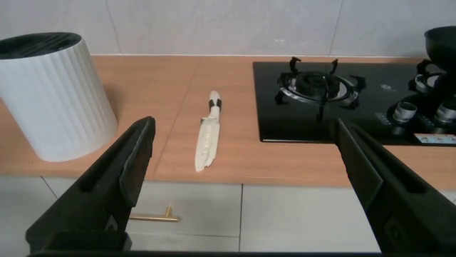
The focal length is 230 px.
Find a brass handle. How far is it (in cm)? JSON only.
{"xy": [168, 218], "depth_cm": 48.5}
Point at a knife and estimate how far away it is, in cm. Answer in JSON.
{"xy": [209, 128], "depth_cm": 48.4}
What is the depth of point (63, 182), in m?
0.425
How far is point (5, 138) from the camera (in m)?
0.487
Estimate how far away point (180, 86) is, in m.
0.665
